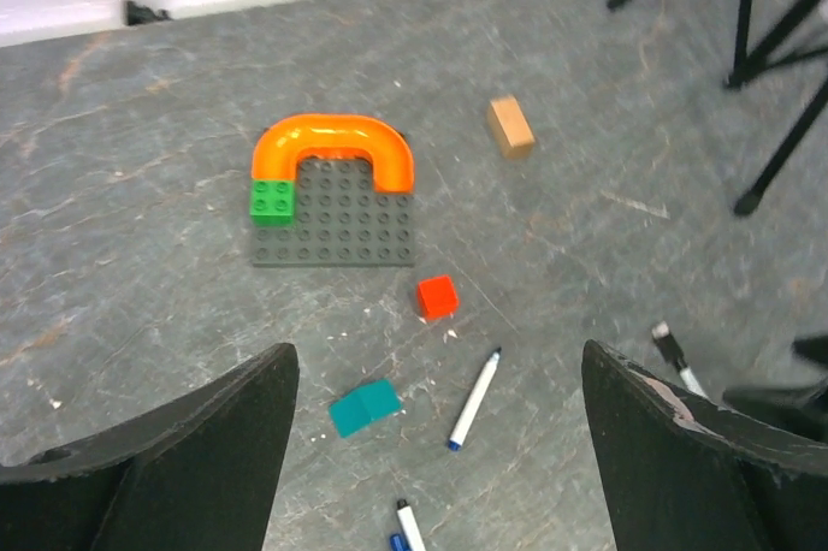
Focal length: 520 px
- With respect to the gripper, is the white pen seen at column 488, row 372 located on the left or on the right? Use a full sentence.
- To center on the white pen seen at column 488, row 372, the arm must translate right.
- If I wanted my jaws lined up with the grey baseplate seen at column 353, row 231, how far would I slide sideways, in centimeters? Use a full sentence.
- The arm's lateral step to align the jaws with the grey baseplate seen at column 353, row 231 is 7 cm left.
- how far ahead along the gripper direction is the white pen seen at column 488, row 372
(Unit: centimeters) Use a full sentence.
- Measured along the approach axis, the fingertips are short of the white pen seen at column 488, row 372 by 13 cm.
